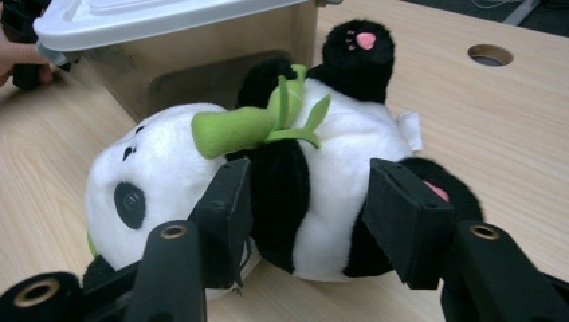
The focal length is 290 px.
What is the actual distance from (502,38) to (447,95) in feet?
0.49

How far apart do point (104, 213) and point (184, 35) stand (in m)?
0.15

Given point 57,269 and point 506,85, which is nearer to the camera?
point 57,269

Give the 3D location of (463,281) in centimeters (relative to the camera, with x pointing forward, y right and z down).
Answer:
(6.4, 4.0, 2.7)

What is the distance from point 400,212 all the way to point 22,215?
339 millimetres

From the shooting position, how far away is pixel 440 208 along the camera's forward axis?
0.07 m

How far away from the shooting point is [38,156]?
1.040 feet

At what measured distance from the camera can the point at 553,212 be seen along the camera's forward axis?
0.760ft

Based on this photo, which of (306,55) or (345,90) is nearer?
(345,90)

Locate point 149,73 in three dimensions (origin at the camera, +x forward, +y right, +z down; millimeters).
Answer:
(251, -116, -77)

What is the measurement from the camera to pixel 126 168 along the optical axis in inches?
5.95

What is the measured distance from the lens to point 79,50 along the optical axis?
0.21 metres

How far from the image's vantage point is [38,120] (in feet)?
1.17

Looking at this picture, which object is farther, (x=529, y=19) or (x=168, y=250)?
(x=529, y=19)

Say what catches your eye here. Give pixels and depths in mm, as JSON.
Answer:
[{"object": "box", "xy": [175, 46], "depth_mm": 238}]

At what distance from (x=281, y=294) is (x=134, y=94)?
0.21 m

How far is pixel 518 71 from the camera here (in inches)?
13.24

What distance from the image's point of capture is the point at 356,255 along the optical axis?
5.86 inches
